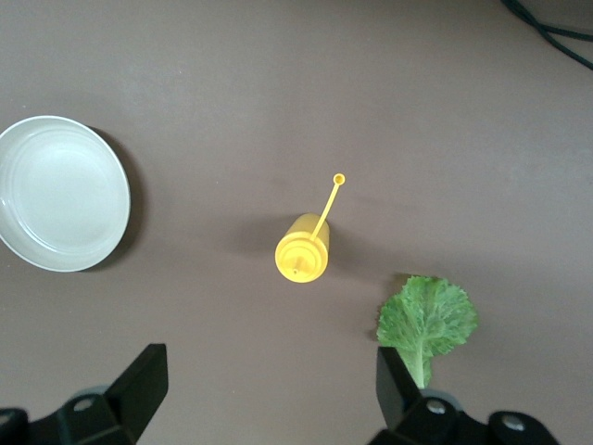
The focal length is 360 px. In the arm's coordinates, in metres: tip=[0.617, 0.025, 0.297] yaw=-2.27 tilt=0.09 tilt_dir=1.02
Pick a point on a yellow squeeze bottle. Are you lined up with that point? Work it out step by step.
Yellow squeeze bottle: at (303, 249)
Where the gripper would land: (299, 271)
Error right in the image: about 0.004 m
Error up in the image: about 0.019 m
Image right, in the arm's axes = (cos(yaw), sin(yaw)) = (cos(-2.27), sin(-2.27)) = (-0.644, -0.765)
Image up, in the arm's axes = (-sin(yaw), cos(yaw)) = (0.765, -0.644)
Move = error right * image right + error up * image up = 0.004 * (-0.644, -0.765) + 0.019 * (0.765, -0.644) = (0.012, -0.015) m
Target = tip + move = (0.617, 0.025) + (0.012, -0.015) = (0.629, 0.010) m
Length of the move = sqrt(0.012^2 + (-0.015)^2) = 0.019 m
Lined up (within 0.02 m)? 0.019 < 0.02, so yes
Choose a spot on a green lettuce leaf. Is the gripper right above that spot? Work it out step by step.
Green lettuce leaf: at (429, 319)
Where the gripper would land: (299, 271)
Error right in the image: about 0.151 m
Error up in the image: about -0.095 m
Image right, in the arm's axes = (cos(yaw), sin(yaw)) = (cos(-2.27), sin(-2.27)) = (-0.644, -0.765)
Image up, in the arm's axes = (-sin(yaw), cos(yaw)) = (0.765, -0.644)
Move = error right * image right + error up * image up = 0.151 * (-0.644, -0.765) + (-0.095) * (0.765, -0.644) = (-0.170, -0.054) m
Target = tip + move = (0.617, 0.025) + (-0.170, -0.054) = (0.447, -0.029) m
Length of the move = sqrt((-0.170)^2 + (-0.054)^2) = 0.178 m
Lined up (within 0.02 m)? 0.178 >= 0.02, so no
